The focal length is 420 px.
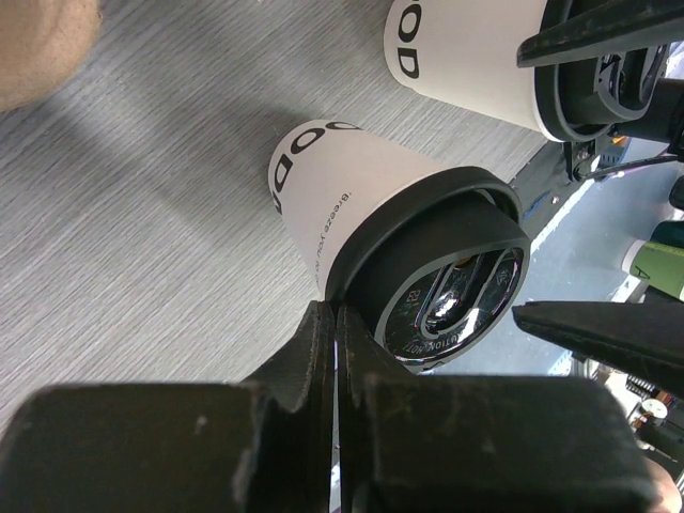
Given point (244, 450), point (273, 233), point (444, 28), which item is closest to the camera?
point (244, 450)

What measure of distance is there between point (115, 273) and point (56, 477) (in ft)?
0.66

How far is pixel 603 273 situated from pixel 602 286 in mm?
38

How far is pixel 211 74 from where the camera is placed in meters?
0.20

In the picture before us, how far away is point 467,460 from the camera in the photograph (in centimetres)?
3.0

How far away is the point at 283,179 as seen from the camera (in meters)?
0.20

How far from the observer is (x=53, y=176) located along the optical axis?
17.6 centimetres

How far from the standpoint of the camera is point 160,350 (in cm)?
24.2

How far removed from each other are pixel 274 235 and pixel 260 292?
39 mm

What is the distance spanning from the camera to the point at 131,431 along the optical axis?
3.1 centimetres

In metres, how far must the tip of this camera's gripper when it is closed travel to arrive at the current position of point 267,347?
0.16

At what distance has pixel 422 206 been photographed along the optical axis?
5.17 inches

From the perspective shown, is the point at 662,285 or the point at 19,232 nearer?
the point at 19,232

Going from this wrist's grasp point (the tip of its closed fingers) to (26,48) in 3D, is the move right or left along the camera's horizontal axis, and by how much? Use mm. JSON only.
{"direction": "left", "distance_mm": 73}

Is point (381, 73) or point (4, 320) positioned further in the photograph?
point (381, 73)

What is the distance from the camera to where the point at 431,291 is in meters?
0.15

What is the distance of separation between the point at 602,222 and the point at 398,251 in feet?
1.94

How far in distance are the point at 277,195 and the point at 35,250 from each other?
110 millimetres

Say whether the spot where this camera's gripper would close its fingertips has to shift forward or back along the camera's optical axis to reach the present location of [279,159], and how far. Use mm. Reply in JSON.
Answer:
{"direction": "forward", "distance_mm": 65}

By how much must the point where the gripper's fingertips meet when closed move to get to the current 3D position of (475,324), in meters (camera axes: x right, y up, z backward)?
(0.057, -0.008, -0.020)

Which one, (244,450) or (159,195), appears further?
(159,195)

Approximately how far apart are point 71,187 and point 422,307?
15.9 cm

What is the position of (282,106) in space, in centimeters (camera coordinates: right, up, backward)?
(-3.3, 8.3, -22.8)

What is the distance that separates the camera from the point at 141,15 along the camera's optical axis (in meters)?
0.17

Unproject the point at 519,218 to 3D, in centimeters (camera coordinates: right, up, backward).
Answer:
(6.8, 1.6, -16.1)

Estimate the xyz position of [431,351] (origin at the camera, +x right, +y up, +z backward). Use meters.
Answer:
(0.035, -0.036, -0.165)

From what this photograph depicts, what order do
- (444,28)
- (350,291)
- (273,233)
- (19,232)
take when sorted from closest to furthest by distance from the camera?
(350,291) → (19,232) → (444,28) → (273,233)
